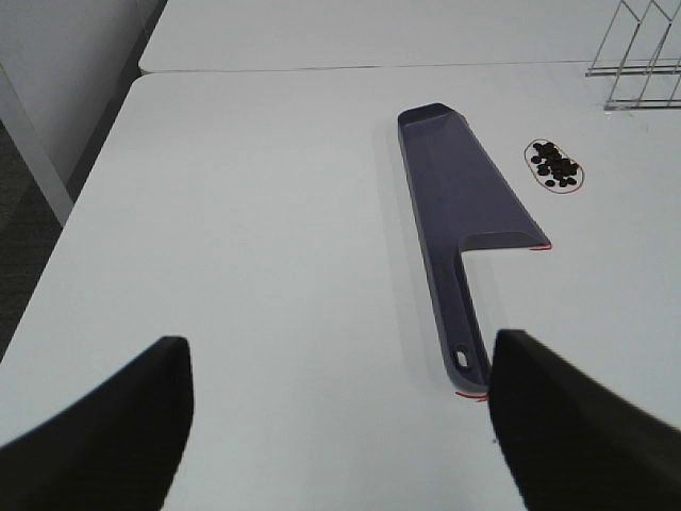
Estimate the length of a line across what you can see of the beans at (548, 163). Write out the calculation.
Actual size ≈ 4.6 cm
Endpoints: (531, 161), (579, 168)
Size in pixels = √((579 − 531)² + (168 − 161)²) = 49 px
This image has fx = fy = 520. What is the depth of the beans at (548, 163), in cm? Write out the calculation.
Distance = focal length × actual size ÷ size in pixels = 520 × 4.6 ÷ 49 = 48.8 cm
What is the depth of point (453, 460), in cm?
34.8
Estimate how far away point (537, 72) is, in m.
0.64
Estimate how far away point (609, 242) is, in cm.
46.5
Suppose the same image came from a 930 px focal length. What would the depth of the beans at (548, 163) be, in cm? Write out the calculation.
Distance = focal length × actual size ÷ size in pixels = 930 × 4.6 ÷ 49 = 87.3 cm
